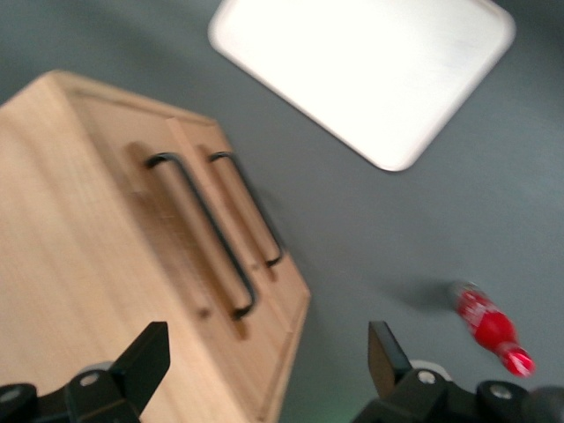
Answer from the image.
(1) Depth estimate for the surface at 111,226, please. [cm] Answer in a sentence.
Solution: From where the picture was taken, the surface at 111,226 is about 26.0 cm away.
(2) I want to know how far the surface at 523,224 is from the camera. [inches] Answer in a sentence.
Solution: From the lens, the surface at 523,224 is about 20.5 in away.
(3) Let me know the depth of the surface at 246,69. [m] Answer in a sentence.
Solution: The camera sees the surface at 246,69 at a depth of 0.554 m.
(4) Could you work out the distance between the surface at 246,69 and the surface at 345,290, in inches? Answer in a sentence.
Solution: The surface at 345,290 lies at a distance from the surface at 246,69 of about 16.0 in.
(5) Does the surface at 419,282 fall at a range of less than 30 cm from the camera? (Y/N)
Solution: N
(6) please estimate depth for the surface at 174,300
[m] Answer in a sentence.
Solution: The z-distance from the camera to the surface at 174,300 is 0.261 m.
